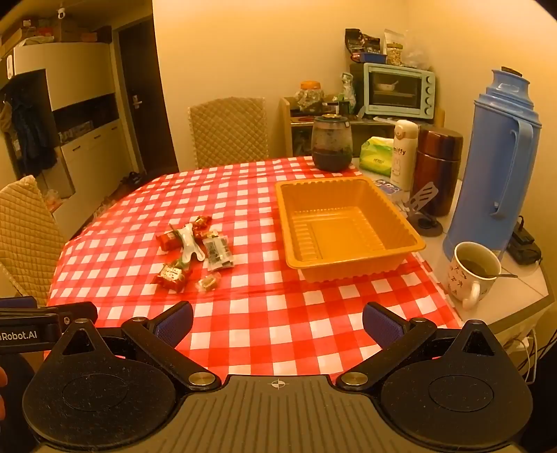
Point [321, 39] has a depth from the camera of 121.3 centimeters.
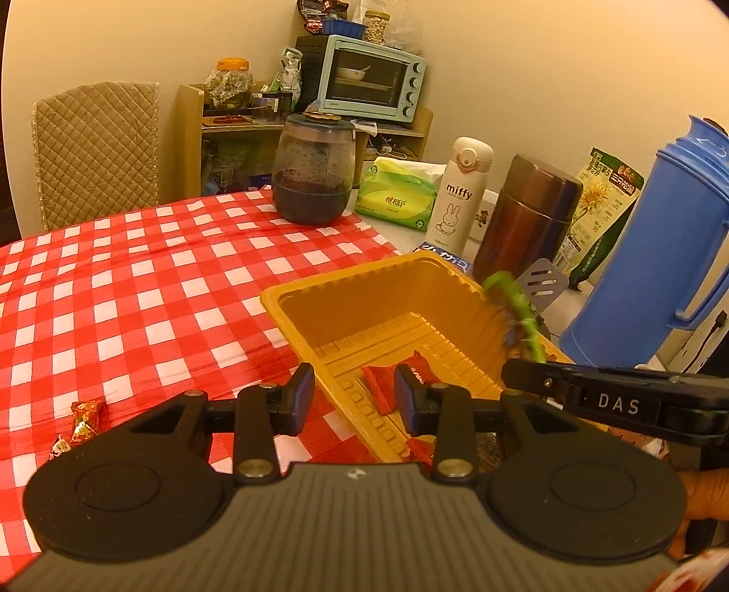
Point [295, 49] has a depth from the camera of 100.6 centimeters.
